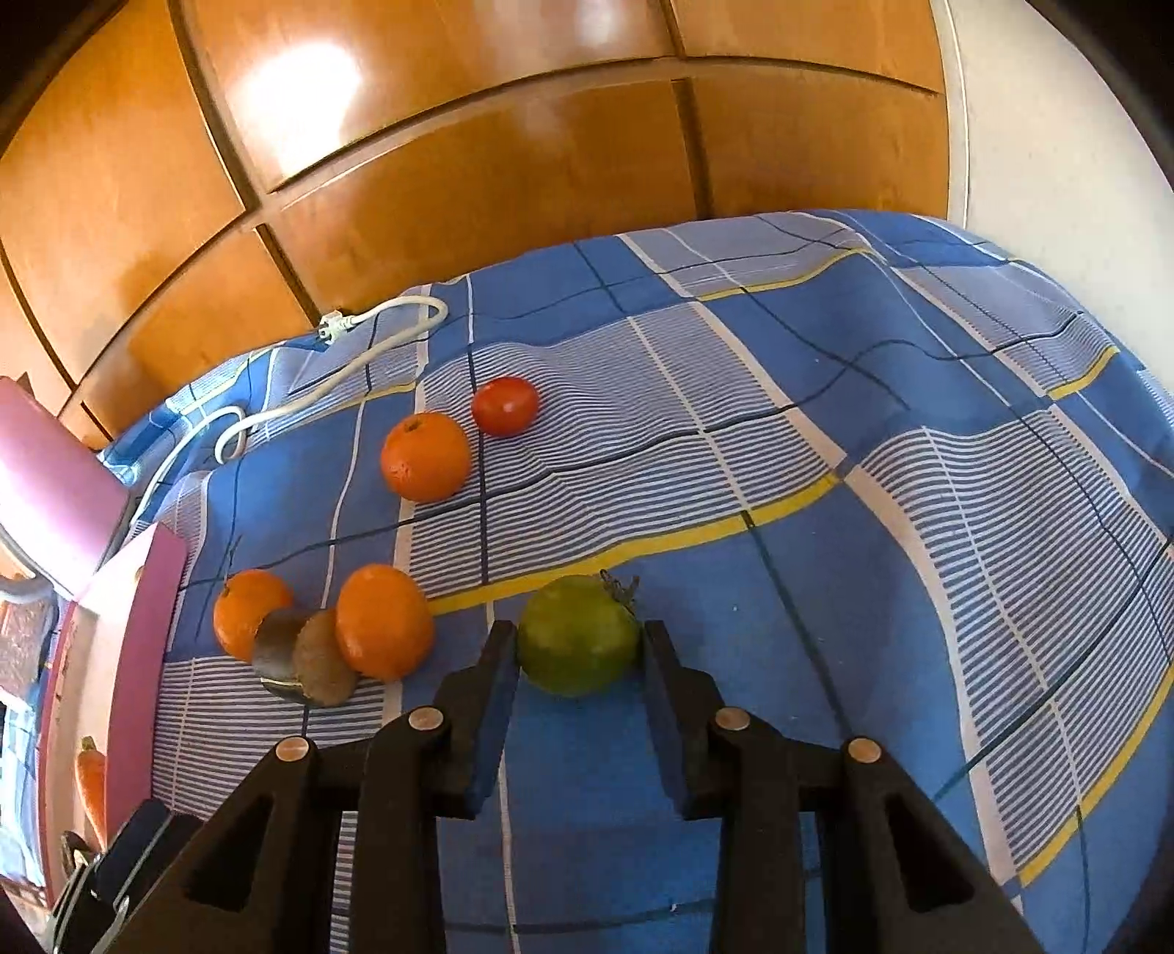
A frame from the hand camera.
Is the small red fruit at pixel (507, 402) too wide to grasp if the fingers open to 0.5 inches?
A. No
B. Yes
B. Yes
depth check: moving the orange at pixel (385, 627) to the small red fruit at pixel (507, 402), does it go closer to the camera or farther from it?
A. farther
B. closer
A. farther
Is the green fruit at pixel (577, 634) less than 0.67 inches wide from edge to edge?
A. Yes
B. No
B. No
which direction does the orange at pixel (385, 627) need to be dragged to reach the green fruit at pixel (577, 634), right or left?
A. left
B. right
B. right
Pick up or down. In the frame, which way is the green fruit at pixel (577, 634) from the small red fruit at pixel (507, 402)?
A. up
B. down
B. down
